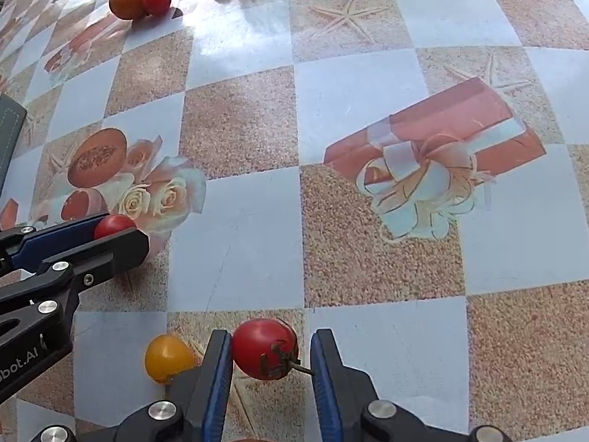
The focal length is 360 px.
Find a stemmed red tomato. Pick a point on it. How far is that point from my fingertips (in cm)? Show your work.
Where the fingertips would meet: pixel (272, 351), depth ≈ 12.9 cm
Stemmed red tomato: pixel (261, 350), depth ≈ 11.5 cm
Ahead = object depth - fingertip depth = 11.5 - 12.9 = -1.4 cm
Right of the fingertips ≈ -0.4 cm
Down from the fingertips ≈ -0.4 cm
Distance = sqrt(ahead^2 + right^2 + down^2) = sqrt((-1.4)^2 + (-0.4)^2 + (-0.4)^2) = 1.5 cm
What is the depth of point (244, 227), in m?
0.164
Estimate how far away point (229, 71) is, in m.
0.192
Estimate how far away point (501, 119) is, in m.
0.137
